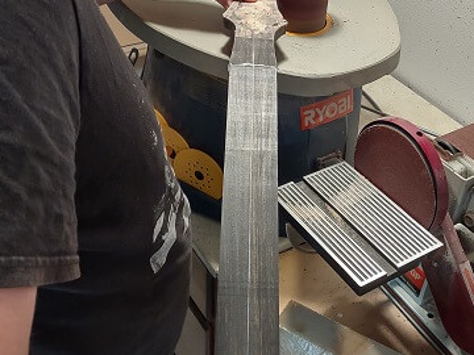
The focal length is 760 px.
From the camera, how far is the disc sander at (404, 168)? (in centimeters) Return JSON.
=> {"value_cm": 88.6}
